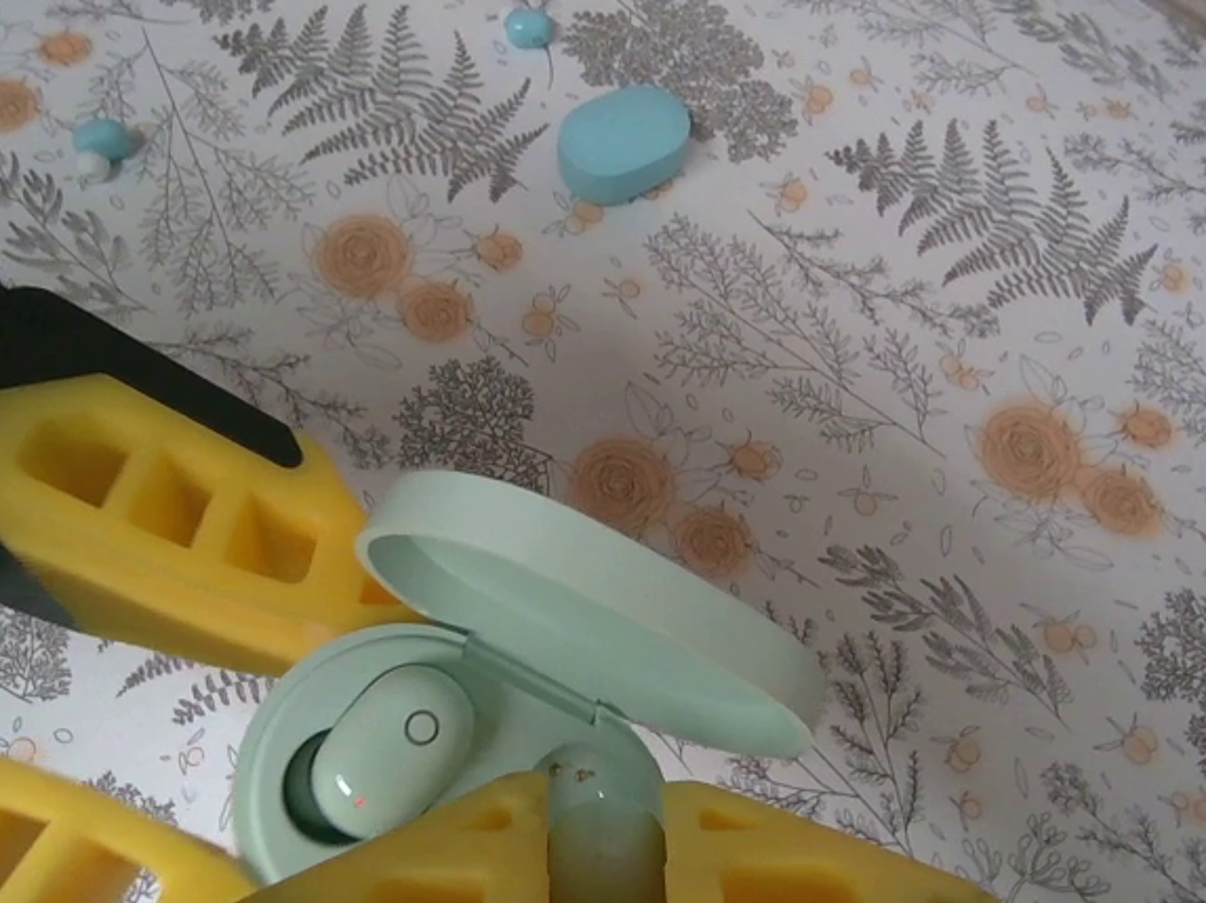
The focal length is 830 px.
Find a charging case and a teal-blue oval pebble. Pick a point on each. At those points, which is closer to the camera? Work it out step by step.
Charging case: pixel (573, 632), depth ≈ 11.0 cm
Teal-blue oval pebble: pixel (624, 142), depth ≈ 34.6 cm
Comparison: 11.0 < 34.6
Closer: charging case
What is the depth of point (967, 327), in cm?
35.8
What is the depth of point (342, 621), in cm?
10.8
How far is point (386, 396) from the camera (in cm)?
32.7
